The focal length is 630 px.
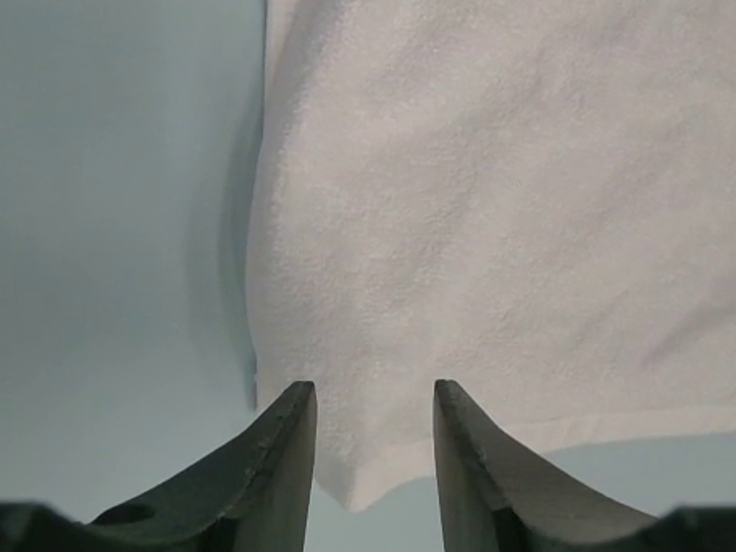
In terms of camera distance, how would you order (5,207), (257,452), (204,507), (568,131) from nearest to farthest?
1. (204,507)
2. (257,452)
3. (5,207)
4. (568,131)

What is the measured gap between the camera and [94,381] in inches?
7.11

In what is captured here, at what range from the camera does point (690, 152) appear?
0.834 ft

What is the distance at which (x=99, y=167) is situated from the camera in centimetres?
17.8

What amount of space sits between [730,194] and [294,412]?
8.83 inches

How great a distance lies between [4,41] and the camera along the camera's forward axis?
16.7 cm

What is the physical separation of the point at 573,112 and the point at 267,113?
108 millimetres

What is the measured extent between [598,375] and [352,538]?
4.46 inches

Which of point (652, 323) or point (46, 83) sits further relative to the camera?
point (652, 323)

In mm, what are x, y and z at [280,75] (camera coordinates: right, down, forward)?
(-26, -58, 193)

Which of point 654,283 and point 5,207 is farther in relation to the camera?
point 654,283

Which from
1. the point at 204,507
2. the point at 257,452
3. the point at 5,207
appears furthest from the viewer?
the point at 5,207

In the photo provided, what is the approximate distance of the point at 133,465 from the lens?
18.6cm

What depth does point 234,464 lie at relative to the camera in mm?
96

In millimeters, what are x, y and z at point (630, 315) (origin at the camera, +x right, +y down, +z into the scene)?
(103, 16, 253)

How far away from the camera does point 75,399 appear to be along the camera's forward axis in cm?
17.9

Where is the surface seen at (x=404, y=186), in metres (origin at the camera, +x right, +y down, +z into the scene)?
(0.011, -0.028, 0.207)

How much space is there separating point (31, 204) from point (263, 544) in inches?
4.93

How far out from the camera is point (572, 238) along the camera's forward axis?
23.5 cm

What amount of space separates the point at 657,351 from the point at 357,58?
167mm

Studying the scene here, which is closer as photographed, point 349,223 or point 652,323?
point 349,223

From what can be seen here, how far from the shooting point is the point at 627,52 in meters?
0.237

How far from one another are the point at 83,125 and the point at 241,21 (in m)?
0.053
